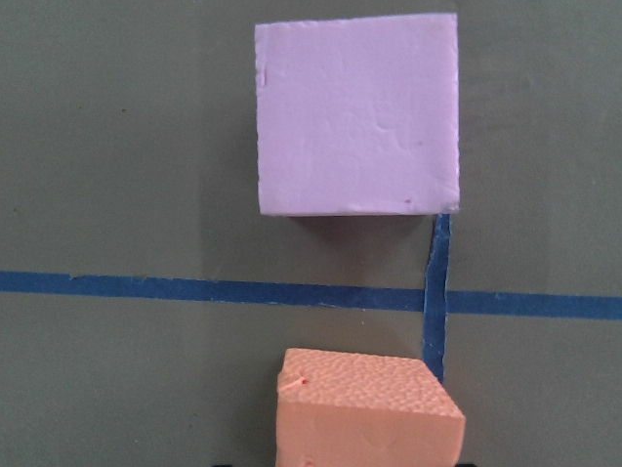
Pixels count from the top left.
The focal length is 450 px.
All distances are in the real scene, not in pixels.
How much is the distance from point (414, 292) to point (275, 224)? Don't use digits.
=> three inches
Depth reading at point (414, 292)? Don't use digits.
=> eight inches
How far is point (615, 213) from me, looking through this camera? Don't use digits.
=> seven inches
Find the distance between point (275, 224) and the camera. Don't use digits.
=> eight inches
how far is point (595, 181) from point (134, 379) in real life
Don't use digits.
=> nine inches
how far between point (524, 352) and point (164, 367)
Don't use digits.
=> six inches
